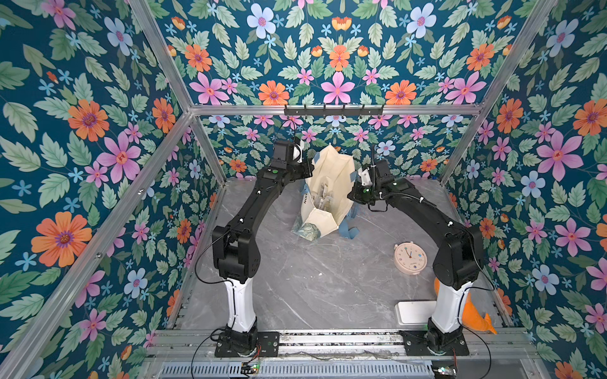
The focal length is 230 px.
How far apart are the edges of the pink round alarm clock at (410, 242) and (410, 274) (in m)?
0.13
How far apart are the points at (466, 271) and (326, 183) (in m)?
0.71
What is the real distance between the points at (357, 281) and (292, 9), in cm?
94.2
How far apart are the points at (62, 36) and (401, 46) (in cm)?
89.5
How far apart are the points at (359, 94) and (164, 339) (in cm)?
112.5
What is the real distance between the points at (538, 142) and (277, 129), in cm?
94.5
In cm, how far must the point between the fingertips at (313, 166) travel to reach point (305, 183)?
9.6
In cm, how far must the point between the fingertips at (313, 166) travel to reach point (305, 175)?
10.4
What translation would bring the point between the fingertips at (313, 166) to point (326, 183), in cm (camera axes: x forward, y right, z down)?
21.9, 5.5, 4.7
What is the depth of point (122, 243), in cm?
66.8
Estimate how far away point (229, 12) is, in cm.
70.6
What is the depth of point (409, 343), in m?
0.75
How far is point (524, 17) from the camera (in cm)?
72.2
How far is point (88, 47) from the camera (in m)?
0.57
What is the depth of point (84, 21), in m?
0.56
